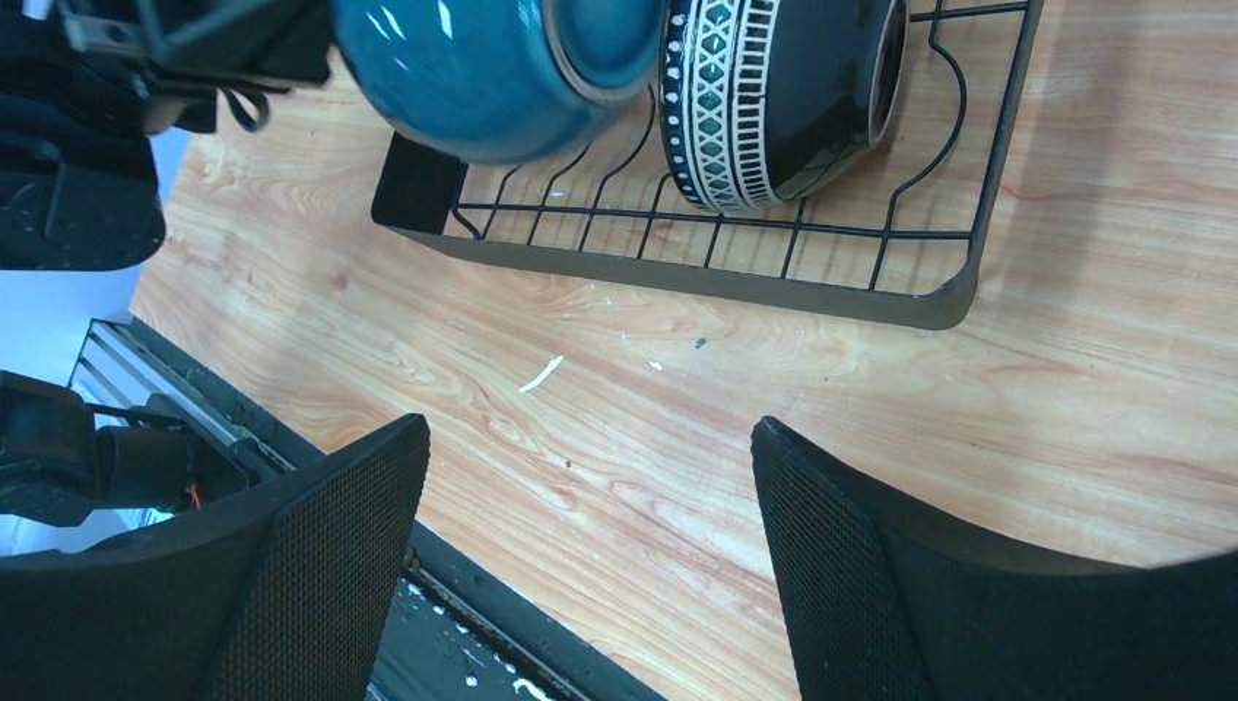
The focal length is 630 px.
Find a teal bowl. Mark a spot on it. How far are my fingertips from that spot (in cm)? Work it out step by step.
Where the fingertips would meet: at (588, 429), depth ≈ 14.9 cm
Teal bowl: at (489, 73), depth ≈ 17.9 cm
Forward = object depth − fingertip depth = 17.9 − 14.9 = 3.0 cm
Right of the fingertips ≈ -2.9 cm
Down from the fingertips ≈ -9.8 cm
Distance = √(forward² + right² + down²) = √(3.0² + (-2.9)² + (-9.8)²) = 10.7 cm
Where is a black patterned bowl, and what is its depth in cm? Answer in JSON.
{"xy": [774, 95], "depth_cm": 19.9}
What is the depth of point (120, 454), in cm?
45.4
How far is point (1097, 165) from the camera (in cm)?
23.0
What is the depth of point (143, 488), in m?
0.468
